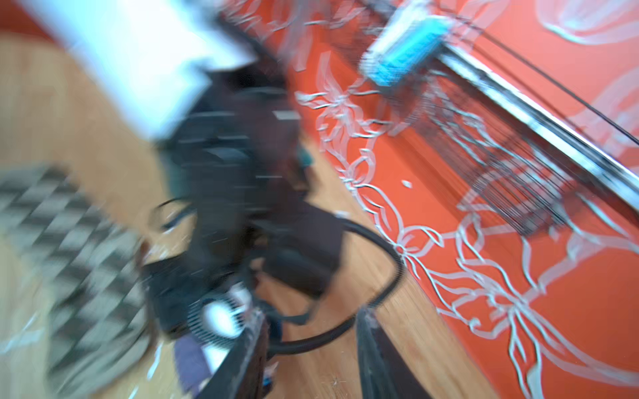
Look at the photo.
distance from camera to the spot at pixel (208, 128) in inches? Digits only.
4.1

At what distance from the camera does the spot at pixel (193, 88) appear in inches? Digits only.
3.8

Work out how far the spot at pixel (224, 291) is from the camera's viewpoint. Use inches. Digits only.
7.8

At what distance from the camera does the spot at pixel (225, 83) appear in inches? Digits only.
3.9

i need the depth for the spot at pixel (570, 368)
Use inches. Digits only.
16.3

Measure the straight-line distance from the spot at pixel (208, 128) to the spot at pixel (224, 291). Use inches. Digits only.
5.8

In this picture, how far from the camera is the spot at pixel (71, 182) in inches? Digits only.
12.7

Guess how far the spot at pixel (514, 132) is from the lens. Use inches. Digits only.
16.6

